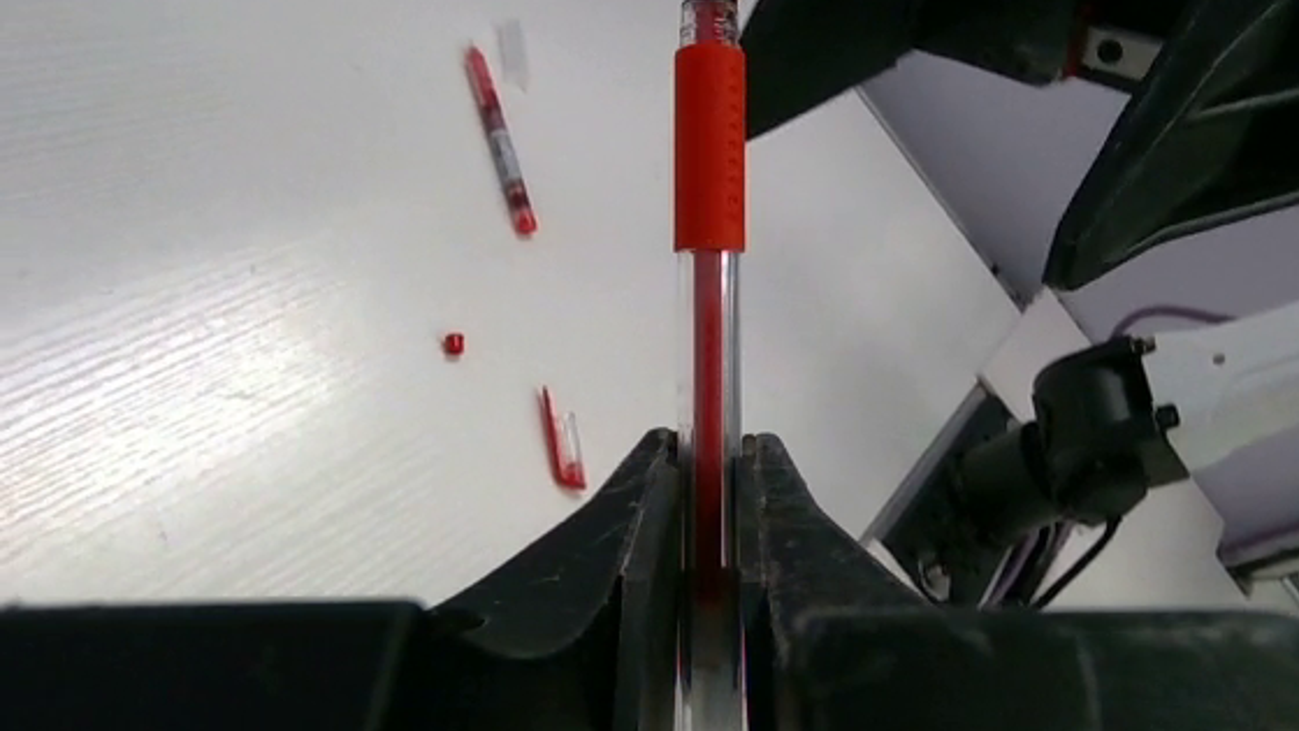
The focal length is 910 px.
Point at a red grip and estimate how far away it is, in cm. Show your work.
Position in the image: (708, 68)
Edge pixels: (710, 42), (710, 249)
Size in the image = 249 - 42 = 207 px
Actual size: about 2.9 cm
Depth = focal length * actual size / size in the image = 910 * 2.9 / 207 = 12.7 cm
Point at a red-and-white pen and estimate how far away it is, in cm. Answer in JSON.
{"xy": [502, 149], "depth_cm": 46.8}
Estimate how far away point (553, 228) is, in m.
0.473
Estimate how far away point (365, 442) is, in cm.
35.6
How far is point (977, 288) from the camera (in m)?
0.746
